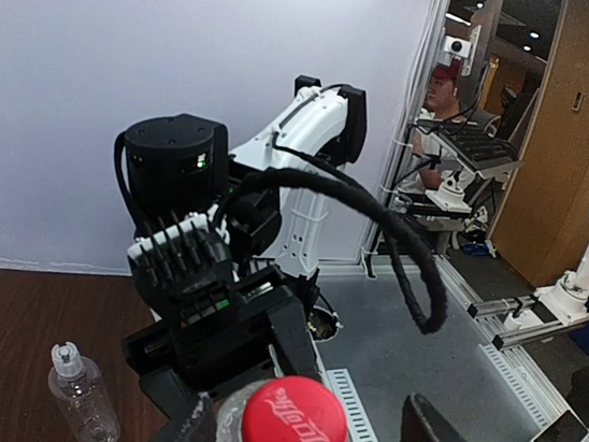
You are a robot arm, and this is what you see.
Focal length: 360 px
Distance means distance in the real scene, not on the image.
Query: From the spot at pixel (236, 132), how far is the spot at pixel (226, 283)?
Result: about 22.8 in
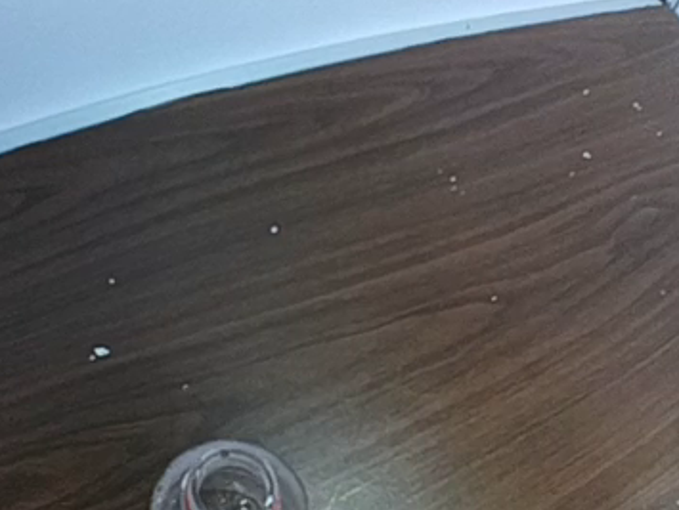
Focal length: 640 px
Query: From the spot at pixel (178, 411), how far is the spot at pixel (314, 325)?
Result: about 3.9 in
